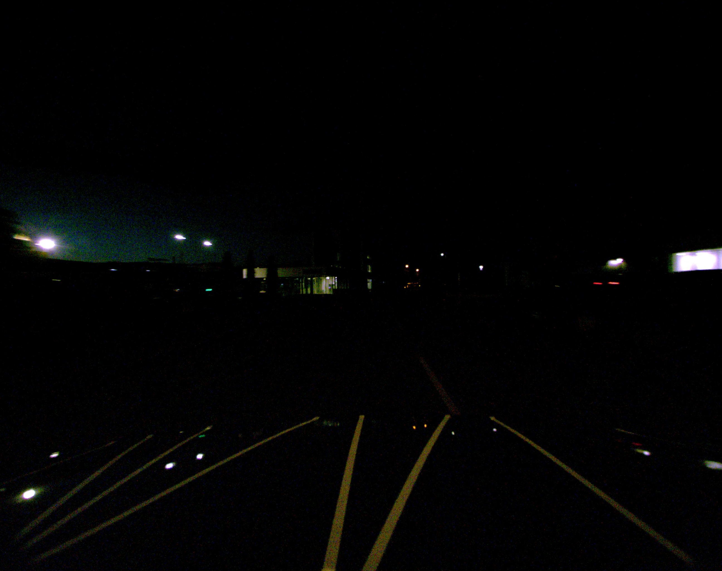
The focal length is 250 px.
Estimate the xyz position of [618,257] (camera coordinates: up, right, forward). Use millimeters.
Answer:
(4750, 39508, 39122)

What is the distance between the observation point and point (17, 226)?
52.8ft

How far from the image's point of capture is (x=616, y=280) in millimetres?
16846

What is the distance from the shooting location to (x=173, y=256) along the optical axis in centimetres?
6387

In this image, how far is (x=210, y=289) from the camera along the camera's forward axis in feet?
69.5

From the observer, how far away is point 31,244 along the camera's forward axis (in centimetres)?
1620

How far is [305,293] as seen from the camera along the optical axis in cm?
4530

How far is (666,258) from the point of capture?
2302cm

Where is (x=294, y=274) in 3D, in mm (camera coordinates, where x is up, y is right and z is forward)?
(2358, -11604, 43070)

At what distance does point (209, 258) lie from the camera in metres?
35.8

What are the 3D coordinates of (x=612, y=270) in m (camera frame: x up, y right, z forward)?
(2.21, 31.72, 32.14)

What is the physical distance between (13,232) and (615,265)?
183 feet

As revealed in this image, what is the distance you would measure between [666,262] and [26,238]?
161ft

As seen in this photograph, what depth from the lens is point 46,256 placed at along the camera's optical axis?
124ft
